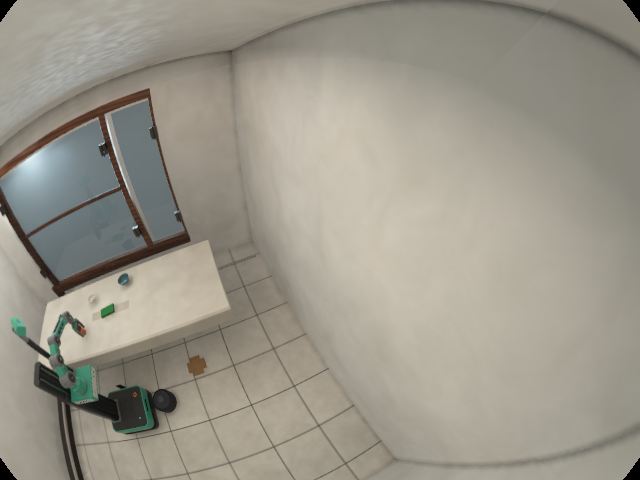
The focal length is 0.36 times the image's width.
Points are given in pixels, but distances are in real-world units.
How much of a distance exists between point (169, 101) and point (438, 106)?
2.512m

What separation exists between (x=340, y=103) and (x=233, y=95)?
199.3cm

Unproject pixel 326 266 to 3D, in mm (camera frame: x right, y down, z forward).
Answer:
(39, 158, 1382)

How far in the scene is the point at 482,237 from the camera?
0.482 meters

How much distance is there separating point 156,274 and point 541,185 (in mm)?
2621

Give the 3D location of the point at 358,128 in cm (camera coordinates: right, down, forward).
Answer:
(13.6, -39.2, 74.9)

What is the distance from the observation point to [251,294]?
111.08 inches

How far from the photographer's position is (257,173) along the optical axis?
2.109m

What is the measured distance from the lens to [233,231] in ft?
10.668

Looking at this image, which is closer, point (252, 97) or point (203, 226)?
point (252, 97)

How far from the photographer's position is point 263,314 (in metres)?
2.622

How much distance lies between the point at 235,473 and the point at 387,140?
2.690 meters

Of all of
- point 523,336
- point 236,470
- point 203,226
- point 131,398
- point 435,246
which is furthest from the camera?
point 203,226

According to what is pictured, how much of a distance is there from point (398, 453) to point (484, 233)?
208.2 cm

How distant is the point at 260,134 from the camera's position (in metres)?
1.691

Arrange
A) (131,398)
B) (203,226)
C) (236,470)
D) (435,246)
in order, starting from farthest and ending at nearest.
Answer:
(203,226) > (131,398) > (236,470) > (435,246)

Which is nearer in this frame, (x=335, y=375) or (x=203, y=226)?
(x=335, y=375)

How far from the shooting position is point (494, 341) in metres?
0.498

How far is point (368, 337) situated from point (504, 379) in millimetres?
793

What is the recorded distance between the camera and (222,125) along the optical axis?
2261 millimetres

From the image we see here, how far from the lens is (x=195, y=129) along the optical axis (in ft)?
6.940

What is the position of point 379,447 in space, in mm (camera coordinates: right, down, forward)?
(561, 1955, 1530)
